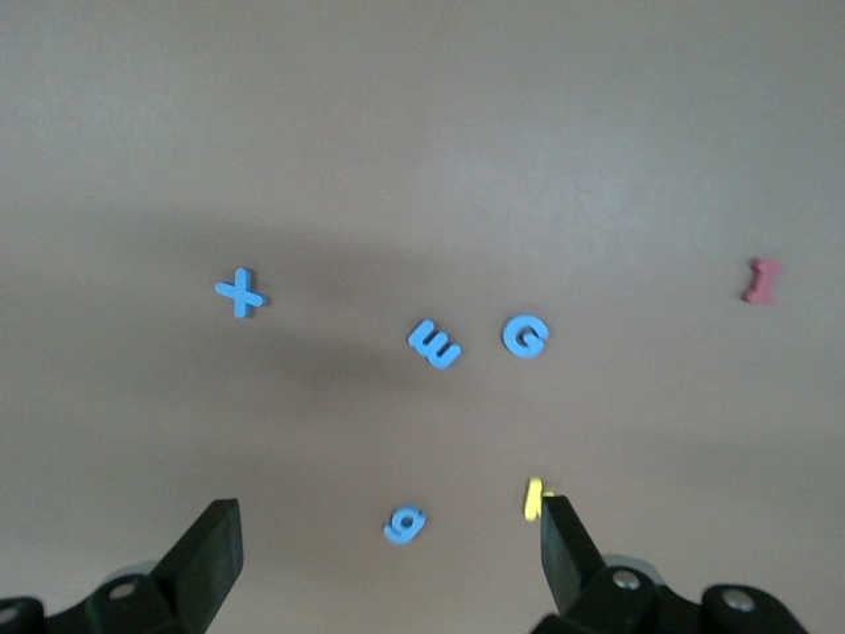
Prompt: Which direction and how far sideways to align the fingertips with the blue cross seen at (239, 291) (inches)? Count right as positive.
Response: -5.0

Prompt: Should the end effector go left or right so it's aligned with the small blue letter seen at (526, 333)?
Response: right

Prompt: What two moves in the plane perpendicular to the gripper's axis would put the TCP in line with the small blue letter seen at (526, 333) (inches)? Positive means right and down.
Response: (3.4, -1.0)

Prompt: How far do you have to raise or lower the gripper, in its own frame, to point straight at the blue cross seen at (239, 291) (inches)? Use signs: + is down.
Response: -2.2

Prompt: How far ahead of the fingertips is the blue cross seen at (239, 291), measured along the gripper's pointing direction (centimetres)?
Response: 22.9

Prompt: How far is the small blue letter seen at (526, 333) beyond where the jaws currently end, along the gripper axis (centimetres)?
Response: 21.6

